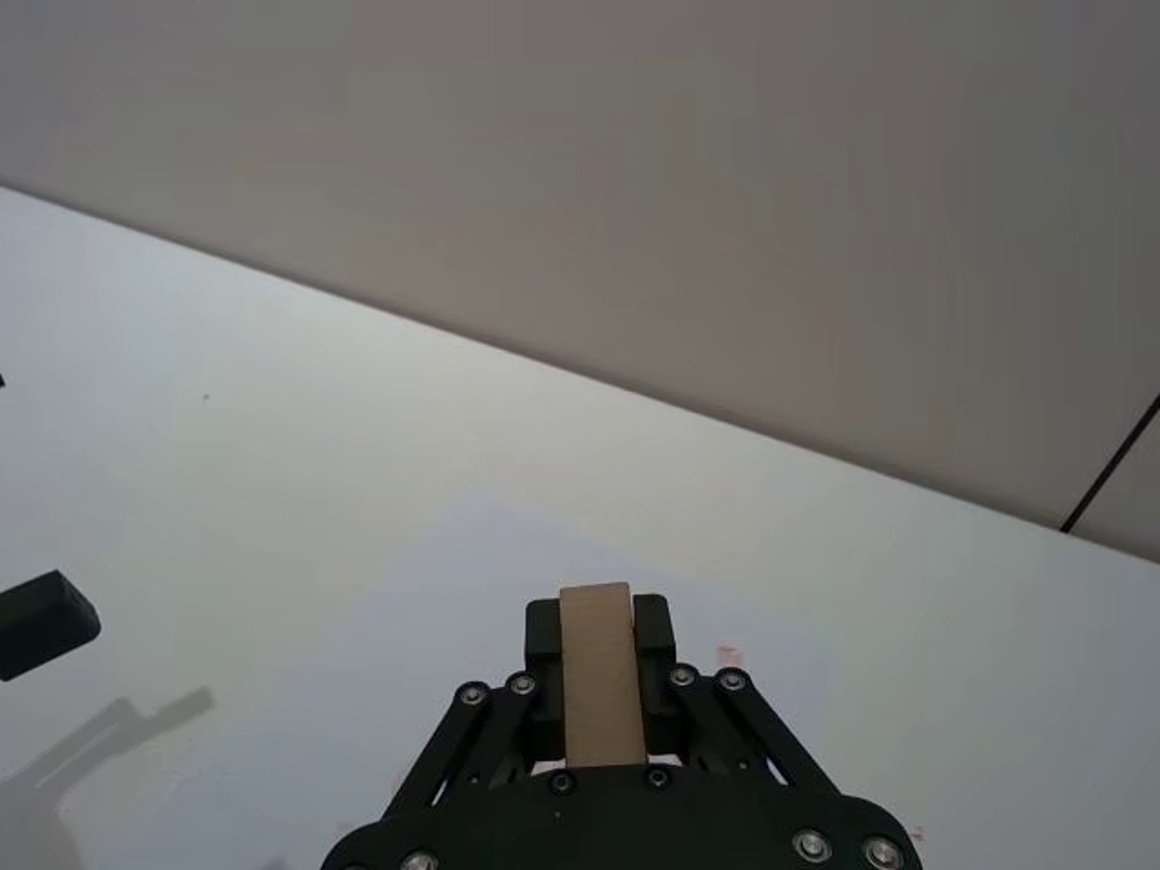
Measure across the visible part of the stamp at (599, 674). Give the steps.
Physical span ≈ 1.5 cm
Edges: (564, 676), (636, 673)
Span in pixels = √((636 - 564)² + (676 - 673)²) = 72 px
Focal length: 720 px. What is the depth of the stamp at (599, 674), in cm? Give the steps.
Depth = focal length × physical span / span in pixels = 720 × 1.5 / 72 = 15.0 cm
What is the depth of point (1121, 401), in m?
0.34
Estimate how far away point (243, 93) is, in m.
0.47
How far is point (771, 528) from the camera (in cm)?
38.2
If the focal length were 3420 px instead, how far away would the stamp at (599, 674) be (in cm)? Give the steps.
Depth = focal length × physical span / span in pixels = 3420 × 1.5 / 72 = 71.2 cm
